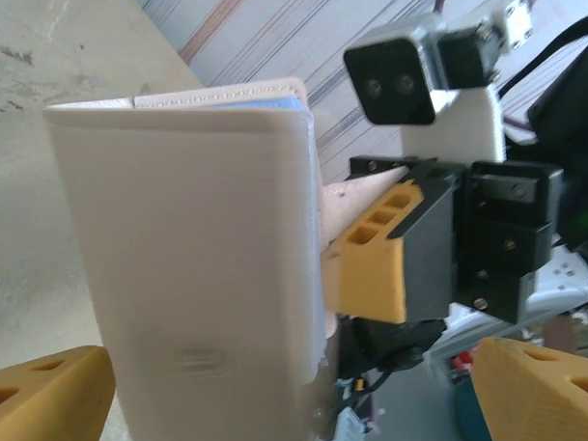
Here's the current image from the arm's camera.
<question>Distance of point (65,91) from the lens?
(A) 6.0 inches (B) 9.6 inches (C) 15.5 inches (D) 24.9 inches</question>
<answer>(C) 15.5 inches</answer>
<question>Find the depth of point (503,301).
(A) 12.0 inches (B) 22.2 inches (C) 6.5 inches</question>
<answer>(C) 6.5 inches</answer>
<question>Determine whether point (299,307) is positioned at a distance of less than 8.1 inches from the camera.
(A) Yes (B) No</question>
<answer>(A) Yes</answer>
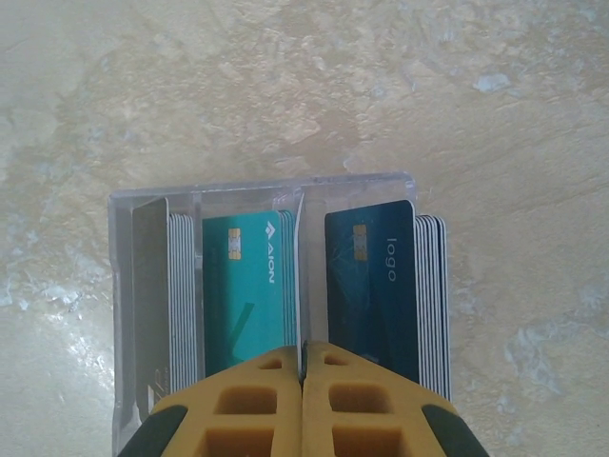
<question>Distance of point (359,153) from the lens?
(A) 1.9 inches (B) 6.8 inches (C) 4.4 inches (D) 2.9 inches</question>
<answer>(B) 6.8 inches</answer>
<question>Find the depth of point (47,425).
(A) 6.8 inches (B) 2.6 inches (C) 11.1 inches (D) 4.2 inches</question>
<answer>(A) 6.8 inches</answer>
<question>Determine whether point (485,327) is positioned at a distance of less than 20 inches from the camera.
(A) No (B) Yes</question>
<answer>(B) Yes</answer>
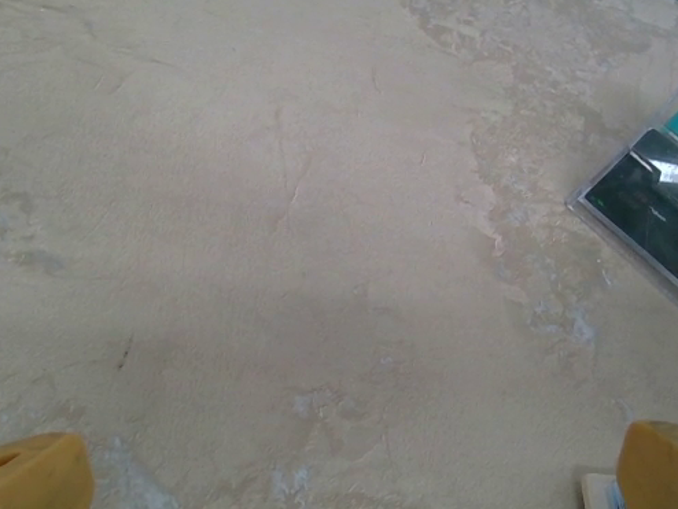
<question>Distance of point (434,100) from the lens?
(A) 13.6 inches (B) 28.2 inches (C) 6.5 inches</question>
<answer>(A) 13.6 inches</answer>
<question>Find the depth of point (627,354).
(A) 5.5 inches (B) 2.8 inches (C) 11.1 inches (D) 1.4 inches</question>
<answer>(C) 11.1 inches</answer>
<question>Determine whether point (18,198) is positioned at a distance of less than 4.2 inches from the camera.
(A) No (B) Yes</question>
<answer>(A) No</answer>
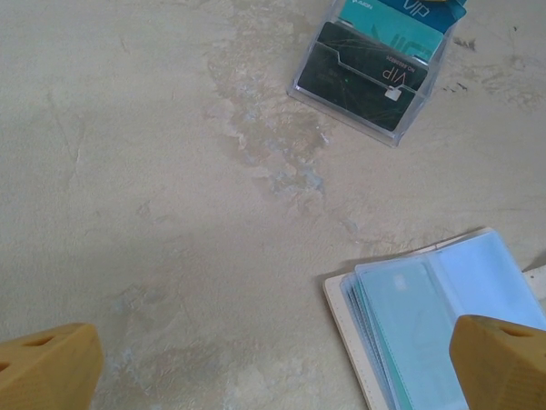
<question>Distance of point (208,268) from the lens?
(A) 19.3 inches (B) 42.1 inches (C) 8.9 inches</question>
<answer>(C) 8.9 inches</answer>
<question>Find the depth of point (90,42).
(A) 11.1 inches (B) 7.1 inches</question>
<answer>(A) 11.1 inches</answer>
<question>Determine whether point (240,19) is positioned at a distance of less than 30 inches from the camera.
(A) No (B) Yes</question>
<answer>(B) Yes</answer>
